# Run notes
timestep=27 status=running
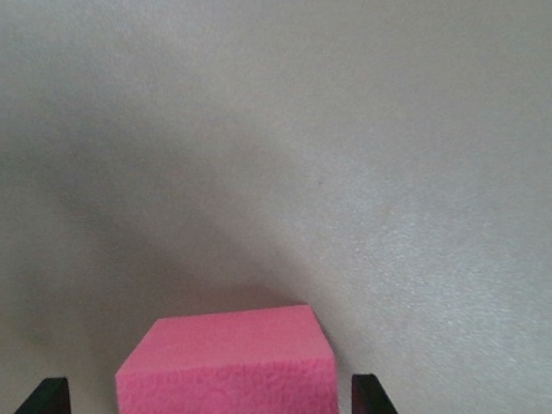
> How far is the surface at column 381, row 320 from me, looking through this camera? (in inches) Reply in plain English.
Estimated at 7.3 inches.
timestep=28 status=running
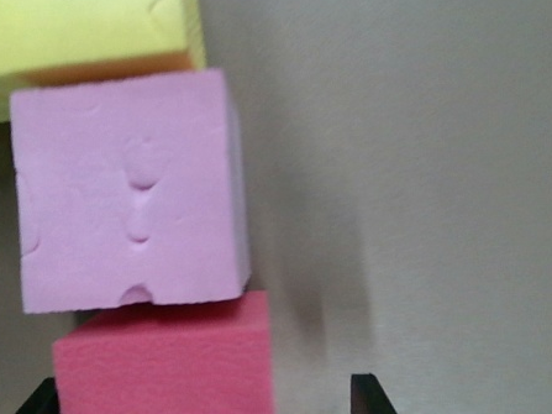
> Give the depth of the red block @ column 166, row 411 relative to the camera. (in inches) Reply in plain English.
Close to 4.7 inches.
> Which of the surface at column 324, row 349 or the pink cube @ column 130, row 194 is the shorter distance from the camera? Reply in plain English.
Pretty sure it's the pink cube @ column 130, row 194.
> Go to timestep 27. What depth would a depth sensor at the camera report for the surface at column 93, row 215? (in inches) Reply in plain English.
About 7.1 inches.
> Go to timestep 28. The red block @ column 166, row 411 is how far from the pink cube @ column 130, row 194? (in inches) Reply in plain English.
Roughly 2.2 inches in a straight line.
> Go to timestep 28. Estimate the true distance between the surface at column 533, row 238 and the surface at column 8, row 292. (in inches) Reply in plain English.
Just about 8.1 inches.
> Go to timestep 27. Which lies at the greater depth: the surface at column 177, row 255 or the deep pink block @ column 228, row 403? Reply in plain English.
Looks like the surface at column 177, row 255.
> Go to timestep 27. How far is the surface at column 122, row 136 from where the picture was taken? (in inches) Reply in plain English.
About 7.1 inches.
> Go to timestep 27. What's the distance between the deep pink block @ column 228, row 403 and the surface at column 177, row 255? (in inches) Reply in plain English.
Looks like 2.8 inches.
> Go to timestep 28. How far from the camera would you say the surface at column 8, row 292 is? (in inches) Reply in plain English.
7.2 inches, roughly.
